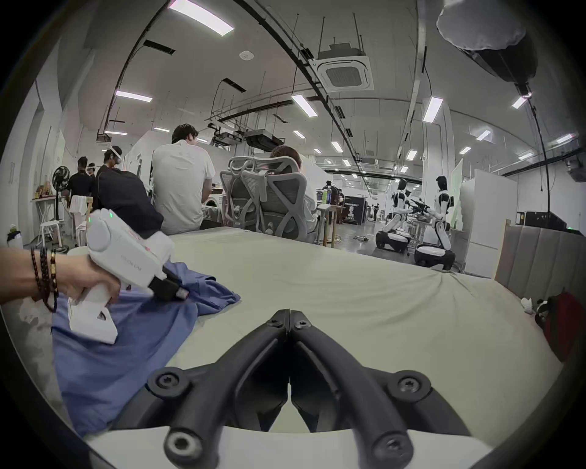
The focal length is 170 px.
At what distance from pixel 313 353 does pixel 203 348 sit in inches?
9.93

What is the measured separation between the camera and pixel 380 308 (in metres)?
0.387

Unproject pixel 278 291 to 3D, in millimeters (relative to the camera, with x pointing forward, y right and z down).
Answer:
(444, -38, 150)

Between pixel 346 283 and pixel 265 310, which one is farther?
pixel 346 283

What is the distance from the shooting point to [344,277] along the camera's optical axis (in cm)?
57.1

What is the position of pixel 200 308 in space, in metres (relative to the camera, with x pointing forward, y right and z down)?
(0.292, -0.182, 0.145)

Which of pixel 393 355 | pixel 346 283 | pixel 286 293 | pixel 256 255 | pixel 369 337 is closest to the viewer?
pixel 393 355

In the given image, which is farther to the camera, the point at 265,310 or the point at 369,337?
the point at 265,310

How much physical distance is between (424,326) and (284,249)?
2.205 feet

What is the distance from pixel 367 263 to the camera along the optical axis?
2.423ft

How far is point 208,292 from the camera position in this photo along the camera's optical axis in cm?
32.7

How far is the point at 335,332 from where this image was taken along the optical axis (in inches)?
11.91

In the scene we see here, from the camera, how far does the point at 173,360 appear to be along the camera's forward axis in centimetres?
17.3

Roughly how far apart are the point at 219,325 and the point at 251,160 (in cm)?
112.8

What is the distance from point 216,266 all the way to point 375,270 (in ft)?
1.998

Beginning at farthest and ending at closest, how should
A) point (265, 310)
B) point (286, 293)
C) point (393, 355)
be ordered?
point (286, 293) → point (265, 310) → point (393, 355)

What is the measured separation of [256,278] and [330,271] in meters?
0.273

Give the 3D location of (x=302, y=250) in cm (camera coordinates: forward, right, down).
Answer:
(85.7, 4.5, 7.7)

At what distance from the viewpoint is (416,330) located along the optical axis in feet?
0.954

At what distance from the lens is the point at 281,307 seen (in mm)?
374

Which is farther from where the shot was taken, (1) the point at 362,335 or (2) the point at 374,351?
(1) the point at 362,335

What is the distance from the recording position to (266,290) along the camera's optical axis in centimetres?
44.5

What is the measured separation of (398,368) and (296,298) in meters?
0.283
